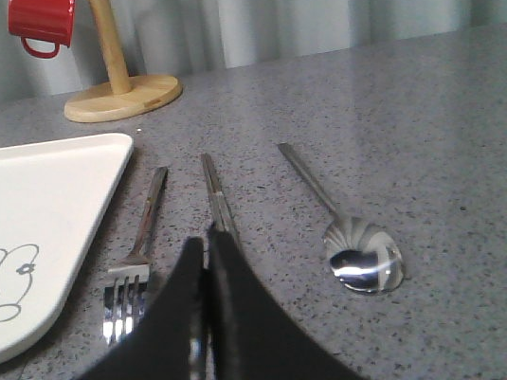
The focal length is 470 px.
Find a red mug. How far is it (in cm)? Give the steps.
Position in the image: (40, 5)
Endpoints: (9, 14), (73, 23)
Size in the image = √((73 - 9)² + (23 - 14)²) = 65 px
Actual size ≈ 6.7 cm
Distance = focal length × actual size / size in the image = 470 × 6.7 / 65 = 48.4 cm
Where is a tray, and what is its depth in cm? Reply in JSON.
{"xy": [0, 223], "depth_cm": 35.2}
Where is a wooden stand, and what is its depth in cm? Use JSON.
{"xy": [122, 98], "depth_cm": 56.8}
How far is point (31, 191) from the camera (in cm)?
39.1
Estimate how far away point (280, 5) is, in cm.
64.1
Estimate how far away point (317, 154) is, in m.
0.368
